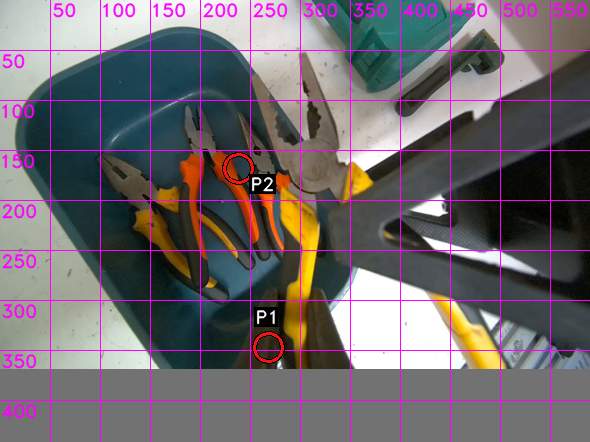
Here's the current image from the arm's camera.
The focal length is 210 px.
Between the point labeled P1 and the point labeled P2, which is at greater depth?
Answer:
point labeled P2
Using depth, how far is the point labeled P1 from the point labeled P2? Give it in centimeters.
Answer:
17.7
